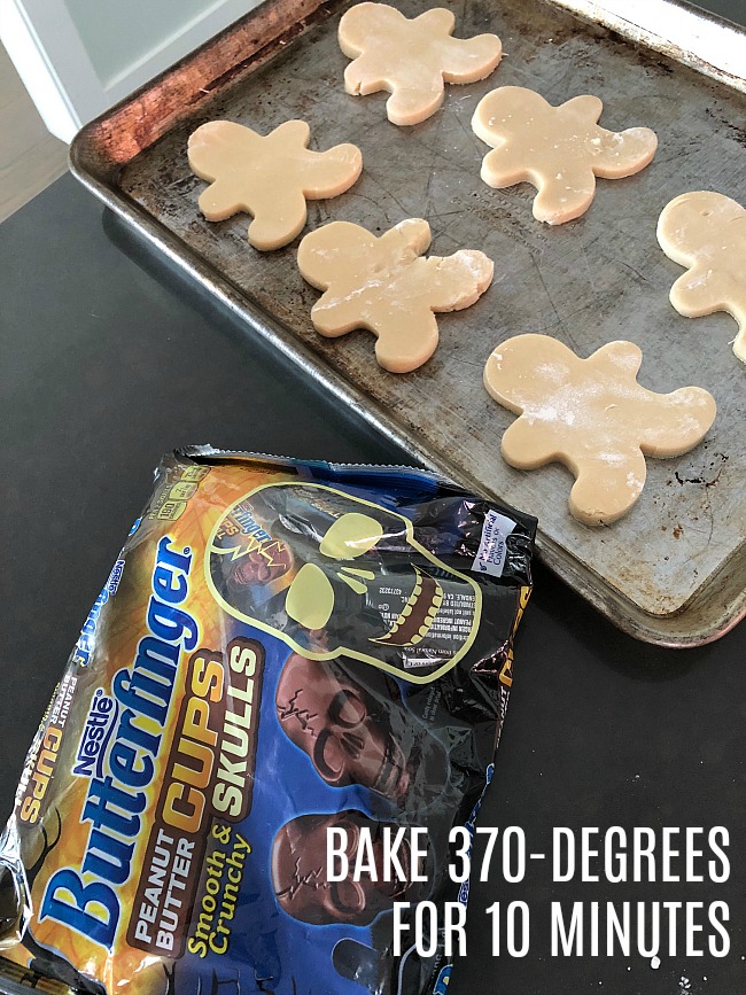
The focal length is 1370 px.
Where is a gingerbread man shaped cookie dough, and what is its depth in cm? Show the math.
Pixel: (590, 419)
Endpoints: (484, 371), (686, 451)
Span in the image = √((686 - 484)² + (451 - 371)²) = 217 px
Real span ≈ 8.5 cm
Distance from the camera = focal length · real span / span in the image = 1370 · 8.5 / 217 = 53.7 cm
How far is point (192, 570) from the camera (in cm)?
44.7
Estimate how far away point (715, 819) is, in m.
0.45
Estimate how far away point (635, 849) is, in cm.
44.2
